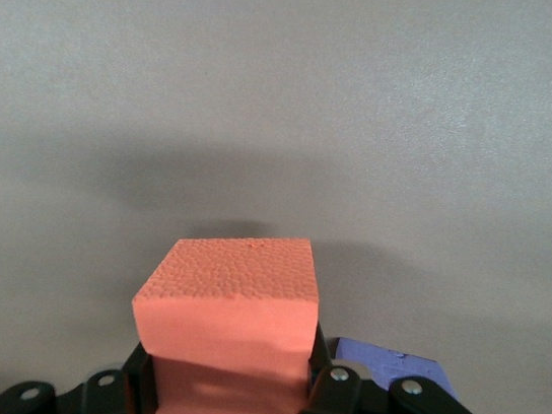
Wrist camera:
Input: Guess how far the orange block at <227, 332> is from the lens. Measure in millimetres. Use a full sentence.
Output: The orange block at <227, 332> is at a depth of 120 mm.
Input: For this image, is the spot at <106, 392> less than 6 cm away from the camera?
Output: No
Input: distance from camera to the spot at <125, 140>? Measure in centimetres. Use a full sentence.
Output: From the viewpoint of this photo, the spot at <125, 140> is 22.8 cm away.
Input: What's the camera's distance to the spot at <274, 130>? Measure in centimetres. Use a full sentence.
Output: Relative to the camera, the spot at <274, 130> sits at a depth of 21.8 cm.
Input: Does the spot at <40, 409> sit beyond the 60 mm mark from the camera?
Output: Yes
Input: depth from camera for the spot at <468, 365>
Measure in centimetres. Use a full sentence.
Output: The distance from the camera to the spot at <468, 365> is 23.0 cm.
